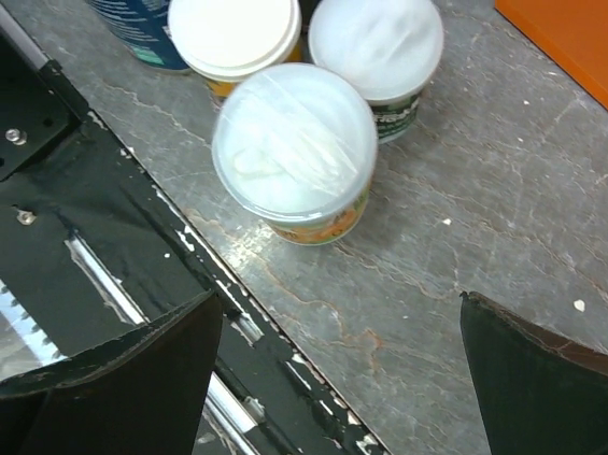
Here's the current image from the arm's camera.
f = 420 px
Cropping away the half of the image with the blue can at pixel 137,22, which half would be kept, left or right?
Answer:
right
Suppose the arm on whichever side of the frame is closer handles the blue can at pixel 137,22. Is that the right-side arm?
Answer:
no
If the white-lidded can at pixel 228,40 is struck on the side facing away from the white lid at pixel 381,43, which way does it get knocked from the camera's view, right or left?
Answer:
right
